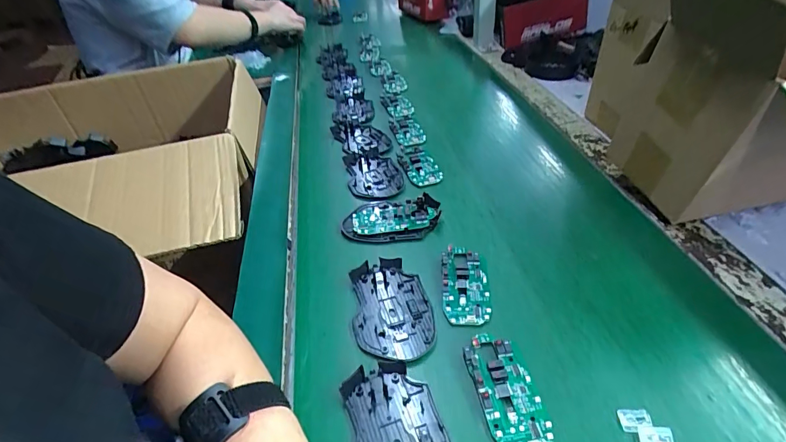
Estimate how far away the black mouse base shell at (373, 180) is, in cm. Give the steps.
Edge pixels: (348, 180), (404, 180)
Real size ~ 7.6 cm
Size in pixels = 404 - 348 = 56 px
Focal length ~ 420 px
Distance = focal length * real size / size in pixels = 420 * 7.6 / 56 = 57.0 cm
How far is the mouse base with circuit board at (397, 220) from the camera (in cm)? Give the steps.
Edge pixels: (340, 231), (441, 212)
Real size ~ 12.2 cm
Size in pixels = sqrt((441 - 340)**2 + (231 - 212)**2) = 103 px
Distance = focal length * real size / size in pixels = 420 * 12.2 / 103 = 49.7 cm
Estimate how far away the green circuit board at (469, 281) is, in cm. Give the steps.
Edge pixels: (464, 248), (466, 326)
Real size ~ 7.9 cm
Size in pixels = sqrt((466 - 464)**2 + (326 - 248)**2) = 78 px
Distance = focal length * real size / size in pixels = 420 * 7.9 / 78 = 42.5 cm
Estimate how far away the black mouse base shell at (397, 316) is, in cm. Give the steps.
Edge pixels: (392, 258), (392, 360)
Real size ~ 9.9 cm
Size in pixels = 360 - 258 = 102 px
Distance = focal length * real size / size in pixels = 420 * 9.9 / 102 = 40.8 cm
